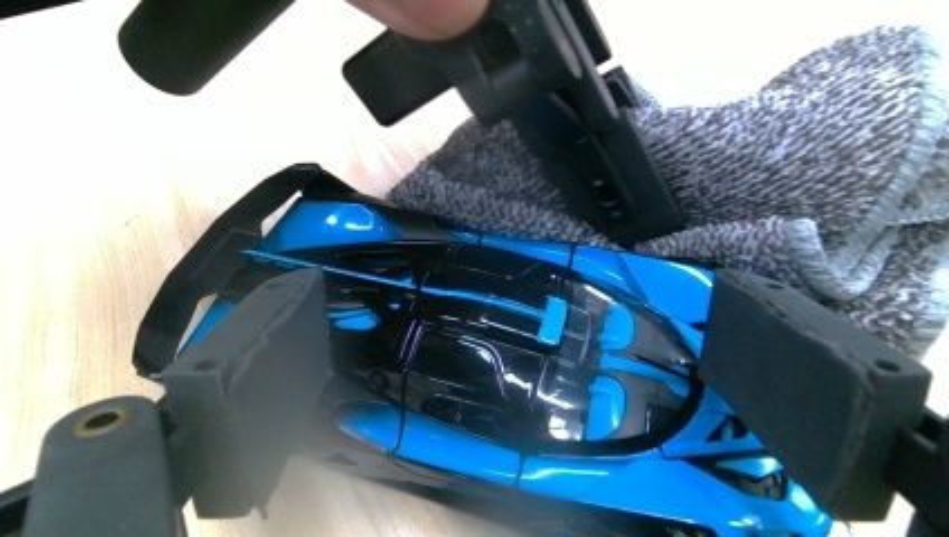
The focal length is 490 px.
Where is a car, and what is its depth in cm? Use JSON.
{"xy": [515, 388], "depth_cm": 9.3}
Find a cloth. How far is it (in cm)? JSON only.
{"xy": [804, 166], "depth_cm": 11.0}
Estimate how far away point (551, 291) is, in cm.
10.3
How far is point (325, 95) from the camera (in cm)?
22.0
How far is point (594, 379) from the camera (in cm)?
9.5
